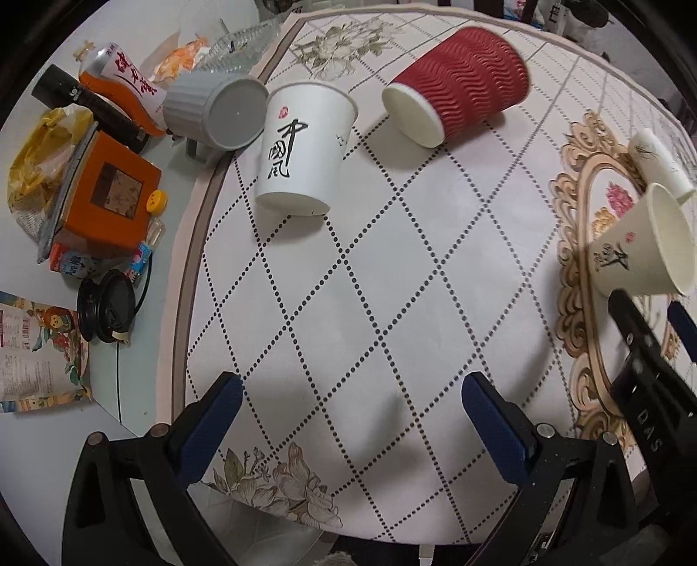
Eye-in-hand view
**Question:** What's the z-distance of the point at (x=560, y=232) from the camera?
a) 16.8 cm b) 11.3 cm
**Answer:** a

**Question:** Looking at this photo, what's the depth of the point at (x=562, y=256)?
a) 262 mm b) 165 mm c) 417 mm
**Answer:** b

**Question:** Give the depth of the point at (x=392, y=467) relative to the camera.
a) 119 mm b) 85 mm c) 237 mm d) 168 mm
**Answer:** d

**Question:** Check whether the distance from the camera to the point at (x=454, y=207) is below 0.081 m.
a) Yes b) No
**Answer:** b

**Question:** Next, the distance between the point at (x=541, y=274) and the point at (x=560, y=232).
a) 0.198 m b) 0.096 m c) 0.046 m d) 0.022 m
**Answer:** c

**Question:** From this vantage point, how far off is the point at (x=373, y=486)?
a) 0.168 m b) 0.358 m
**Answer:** a

